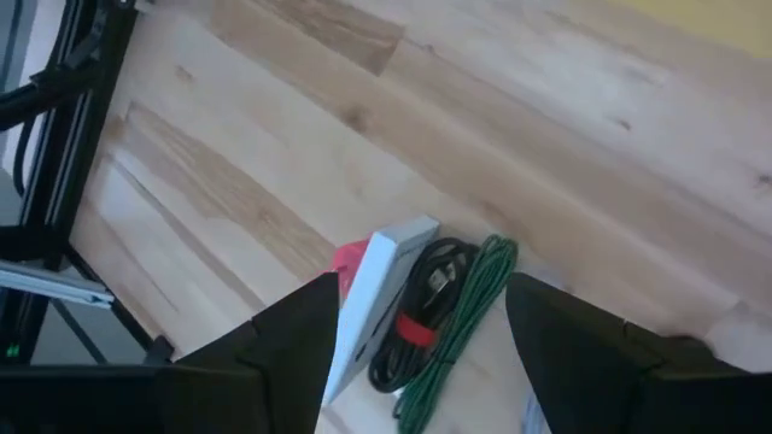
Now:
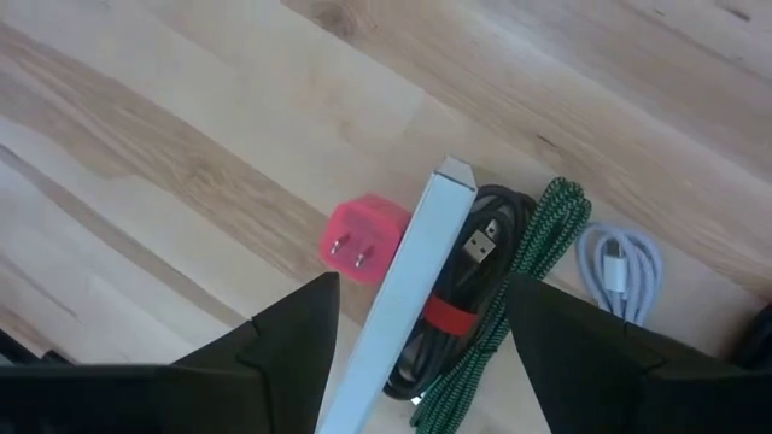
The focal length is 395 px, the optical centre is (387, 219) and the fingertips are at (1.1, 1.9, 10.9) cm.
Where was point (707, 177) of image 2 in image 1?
[607, 240]
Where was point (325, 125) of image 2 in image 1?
[344, 189]
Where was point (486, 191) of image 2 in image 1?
[446, 241]
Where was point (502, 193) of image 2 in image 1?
[457, 244]
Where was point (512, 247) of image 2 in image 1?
[459, 283]
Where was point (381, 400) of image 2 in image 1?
[368, 391]
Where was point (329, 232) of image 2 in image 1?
[335, 263]
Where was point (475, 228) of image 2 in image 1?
[436, 267]
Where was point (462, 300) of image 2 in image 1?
[424, 320]
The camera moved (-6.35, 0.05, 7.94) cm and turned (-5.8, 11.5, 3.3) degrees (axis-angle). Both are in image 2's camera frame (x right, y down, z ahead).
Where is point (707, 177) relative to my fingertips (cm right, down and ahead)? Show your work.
Match in image 1: (607, 240)
Lens distortion: small
Corrected for the turn = (607, 240) rotated by (5.8, -11.5, -3.3) degrees = (512, 190)
Parallax in x = 512 - 707 = -195 px
Pixels from centre = 512 - 387 = 125 px
Depth = (focal length × move right - pixels from centre × move ahead) / parallax = (395 × (-6.35) - 125 × 7.94) / (-195) = (-2508.25 - 992.5) / (-195) = -3500.75 / (-195) = 18.0 cm
Right of the camera ≈ 14.8 cm
Down from the camera ≈ -1.9 cm
From the fingertips = (right, down, depth) - fingertips = (14.8, -1.9, 18.0) - (1.1, 1.9, 10.9) = (13.7, -3.8, 7.1) cm
Is that point where the fingertips would close? no
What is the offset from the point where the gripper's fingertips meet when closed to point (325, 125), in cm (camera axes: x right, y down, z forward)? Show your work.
Match in image 1: (344, 189)
Lens distortion: small
Corrected for the turn = (344, 189) rotated by (5.8, -11.5, -3.3) degrees = (257, 151)
Parallax in x = 257 - 325 = -68 px
Pixels from centre = 257 - 387 = -130 px
Depth = (focal length × move right - pixels from centre × move ahead) / parallax = (395 × (-6.35) - (-130) × 7.94) / (-68) = (-2508.25 - (-1032.2)) / (-68) = -1476.05 / (-68) = 21.7 cm
Right of the camera = (x - centre x) × depth / focal length = (325 - 387) × 21.7 / 395 = -3.4 cm
Down from the camera = (y - centre y) × depth / focal length = (125 - 219) × 21.7 / 395 = -5.2 cm
From the fingertips = (right, down, depth) - fingertips = (-3.4, -5.2, 21.7) - (1.1, 1.9, 10.9) = (-4.5, -7.1, 10.8) cm
Is that point where the fingertips would close? no
